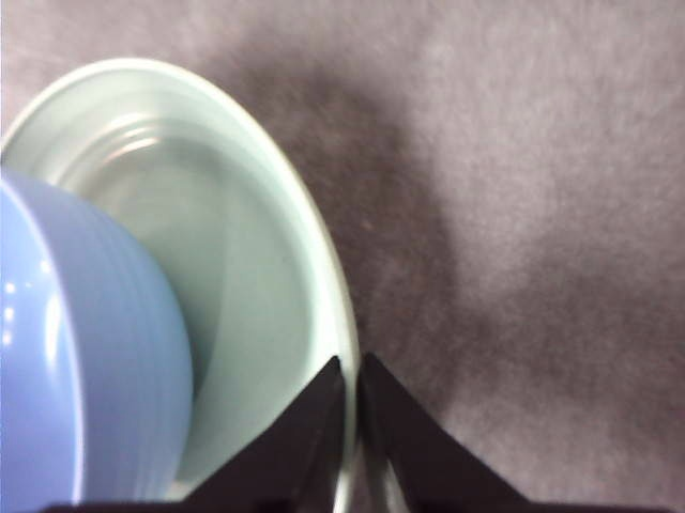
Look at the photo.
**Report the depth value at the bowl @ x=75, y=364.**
~10 cm

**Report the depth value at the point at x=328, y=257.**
~12 cm

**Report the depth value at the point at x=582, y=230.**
~12 cm

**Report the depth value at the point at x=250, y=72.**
~19 cm

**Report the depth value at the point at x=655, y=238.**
~12 cm

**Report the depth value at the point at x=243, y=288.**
~15 cm

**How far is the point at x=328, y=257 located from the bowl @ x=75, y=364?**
~6 cm

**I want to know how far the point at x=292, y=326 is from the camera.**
~14 cm

